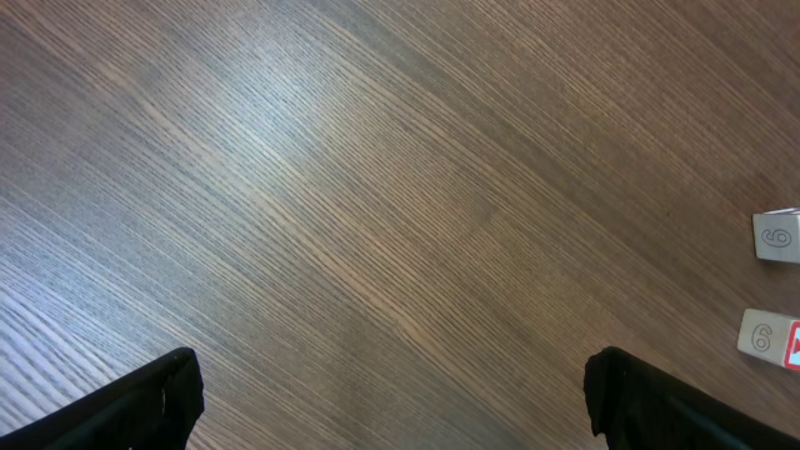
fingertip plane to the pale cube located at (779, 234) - 15.6cm.
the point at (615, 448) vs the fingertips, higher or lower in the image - Lower.
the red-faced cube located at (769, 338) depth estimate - 25.5cm.
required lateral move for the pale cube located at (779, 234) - Right.
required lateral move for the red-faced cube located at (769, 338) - Right.
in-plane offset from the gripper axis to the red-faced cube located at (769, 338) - Right 23.4cm and down 10.4cm.
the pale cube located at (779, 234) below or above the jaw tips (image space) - Above.
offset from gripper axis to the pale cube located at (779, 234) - Right 23.9cm and down 4.4cm.
